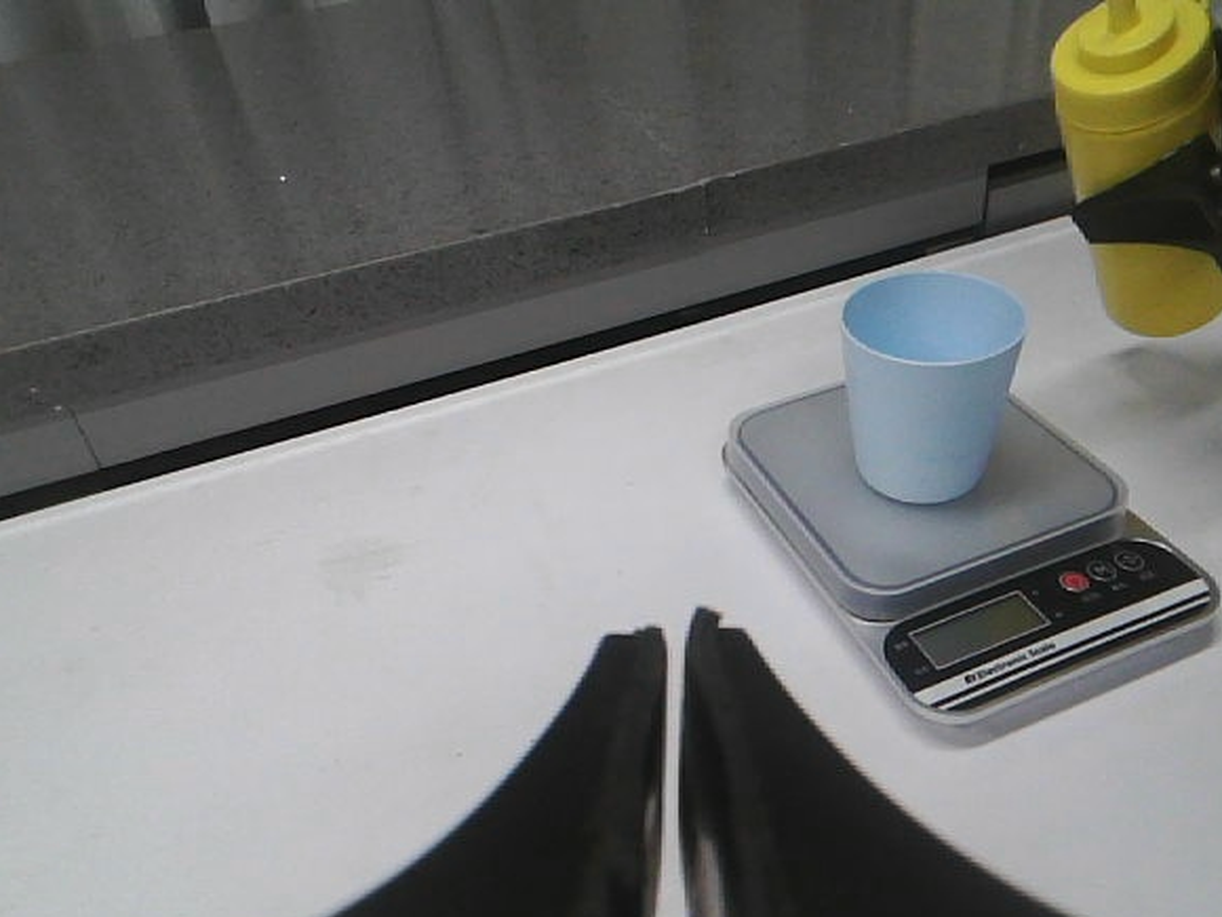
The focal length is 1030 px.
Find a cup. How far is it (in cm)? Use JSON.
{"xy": [932, 342], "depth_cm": 46.4}
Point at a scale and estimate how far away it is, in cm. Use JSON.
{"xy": [1008, 601], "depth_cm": 43.3}
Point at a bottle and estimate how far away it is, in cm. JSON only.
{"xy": [1134, 64], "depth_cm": 41.5}
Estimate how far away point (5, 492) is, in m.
0.57
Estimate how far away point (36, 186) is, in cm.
70.1
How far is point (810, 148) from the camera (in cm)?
64.0
